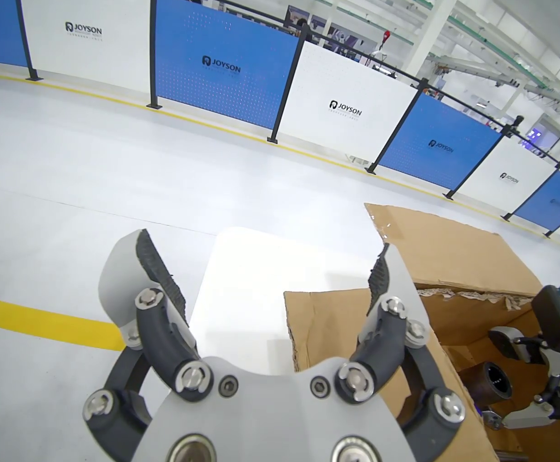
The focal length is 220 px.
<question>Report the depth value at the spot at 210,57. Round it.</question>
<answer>about 2.22 m</answer>
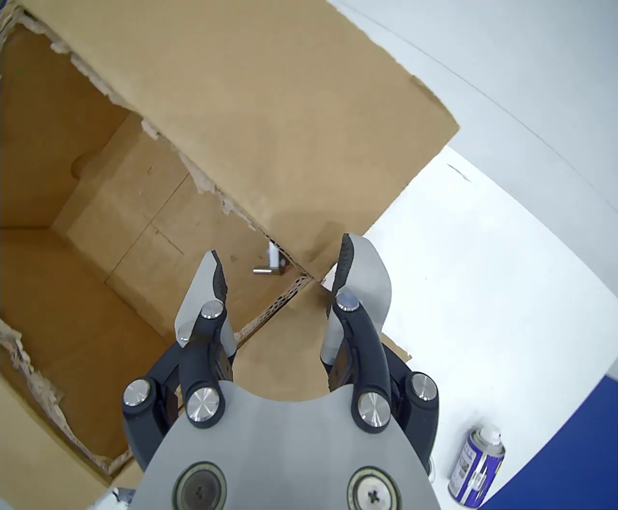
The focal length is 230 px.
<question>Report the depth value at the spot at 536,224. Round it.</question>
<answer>about 0.27 m</answer>
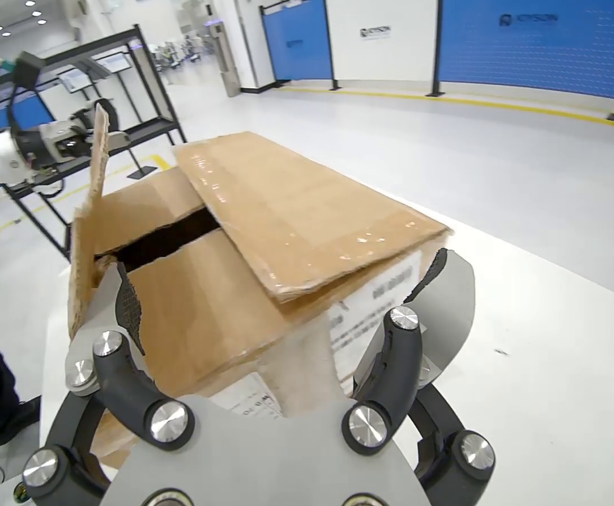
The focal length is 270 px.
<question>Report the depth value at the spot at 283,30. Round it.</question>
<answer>about 3.74 m</answer>
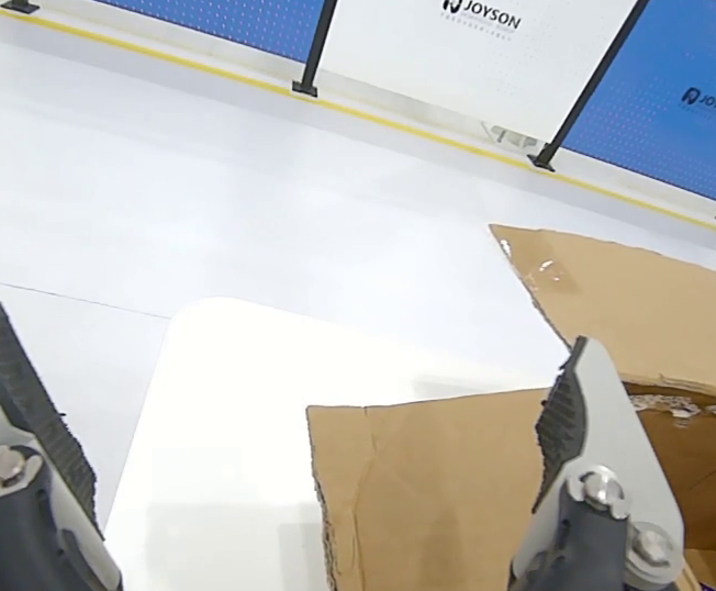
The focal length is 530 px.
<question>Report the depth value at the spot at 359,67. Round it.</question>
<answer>about 2.81 m</answer>
